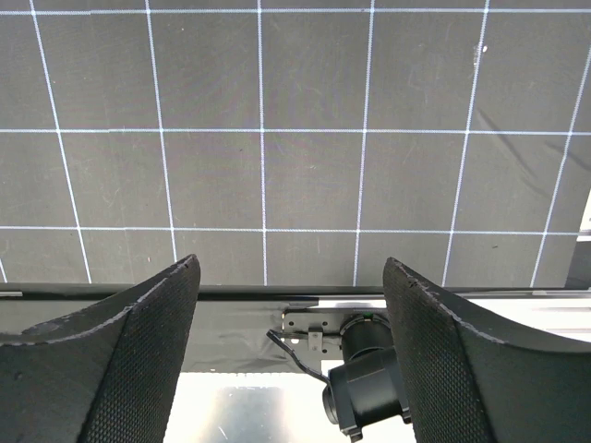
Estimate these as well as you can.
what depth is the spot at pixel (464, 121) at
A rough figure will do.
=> 362 millimeters
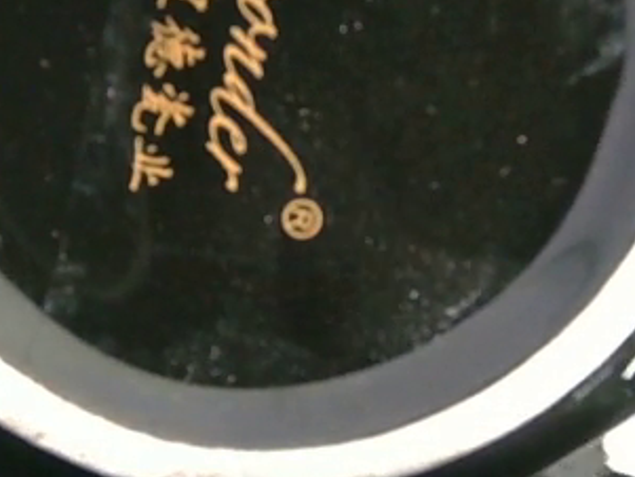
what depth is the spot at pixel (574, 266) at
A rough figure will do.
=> 71 millimeters
